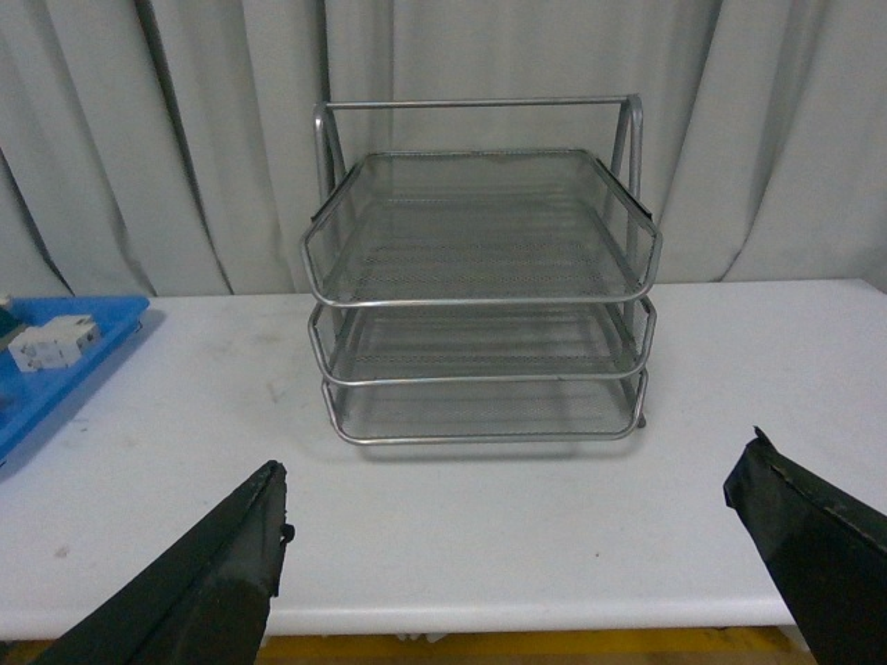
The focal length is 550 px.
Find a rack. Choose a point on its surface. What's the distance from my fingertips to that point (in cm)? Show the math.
Where the fingertips would meet: at (487, 463), depth ≈ 10.0 cm
Rack: at (552, 241), depth ≈ 65.5 cm
Ahead = object depth - fingertip depth = 65.5 - 10.0 = 55.5 cm
Right of the fingertips ≈ 12.0 cm
Down from the fingertips ≈ -13.8 cm
Total distance = √(ahead² + right² + down²) = √(55.5² + 12.0² + (-13.8)²) = 58.4 cm
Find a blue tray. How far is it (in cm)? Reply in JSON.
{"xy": [29, 394], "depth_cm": 57.7}
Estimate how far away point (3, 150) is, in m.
0.633
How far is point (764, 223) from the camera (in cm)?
67.1
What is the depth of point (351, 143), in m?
0.643
